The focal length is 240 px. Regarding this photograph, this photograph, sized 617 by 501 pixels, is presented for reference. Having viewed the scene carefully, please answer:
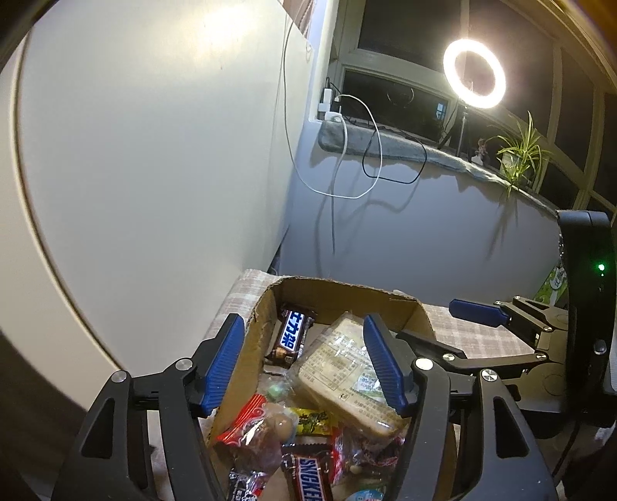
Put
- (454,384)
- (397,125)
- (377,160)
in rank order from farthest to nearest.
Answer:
(397,125), (377,160), (454,384)

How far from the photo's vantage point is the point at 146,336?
0.140 metres

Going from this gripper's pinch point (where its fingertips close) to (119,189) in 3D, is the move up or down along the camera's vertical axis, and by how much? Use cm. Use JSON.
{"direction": "up", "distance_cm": 7.1}

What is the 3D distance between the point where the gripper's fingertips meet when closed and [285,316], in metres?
0.125

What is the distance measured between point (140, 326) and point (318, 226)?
62.2cm

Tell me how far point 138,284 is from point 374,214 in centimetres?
63.6

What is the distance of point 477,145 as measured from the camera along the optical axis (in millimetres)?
1009

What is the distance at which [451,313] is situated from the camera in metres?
0.182

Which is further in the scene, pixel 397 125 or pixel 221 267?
pixel 397 125

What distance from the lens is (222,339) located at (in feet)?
0.303

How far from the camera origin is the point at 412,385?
0.212ft

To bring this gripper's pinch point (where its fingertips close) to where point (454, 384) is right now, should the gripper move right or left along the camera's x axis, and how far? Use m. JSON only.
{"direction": "right", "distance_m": 0.053}

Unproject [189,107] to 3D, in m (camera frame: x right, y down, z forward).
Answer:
(-0.082, -0.107, 0.132)

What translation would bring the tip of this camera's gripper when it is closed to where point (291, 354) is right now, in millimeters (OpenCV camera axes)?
(-12, 57, 78)

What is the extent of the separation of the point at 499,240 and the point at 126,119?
92.9 centimetres

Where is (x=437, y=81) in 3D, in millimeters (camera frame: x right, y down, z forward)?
(739, -967, 895)

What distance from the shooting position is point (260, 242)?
1.411 feet

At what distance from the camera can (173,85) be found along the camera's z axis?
10.5 cm

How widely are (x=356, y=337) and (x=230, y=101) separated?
24.8 centimetres

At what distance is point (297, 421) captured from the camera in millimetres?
167

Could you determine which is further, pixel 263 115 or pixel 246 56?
pixel 263 115

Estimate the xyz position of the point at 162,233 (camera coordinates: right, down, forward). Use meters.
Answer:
(-0.101, -0.016, 0.148)

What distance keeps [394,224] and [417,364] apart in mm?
653

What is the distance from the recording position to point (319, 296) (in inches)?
10.07

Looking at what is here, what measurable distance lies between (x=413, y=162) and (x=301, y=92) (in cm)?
34.0

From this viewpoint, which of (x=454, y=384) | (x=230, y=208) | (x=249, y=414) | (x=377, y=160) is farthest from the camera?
(x=377, y=160)

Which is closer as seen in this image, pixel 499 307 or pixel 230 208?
pixel 499 307
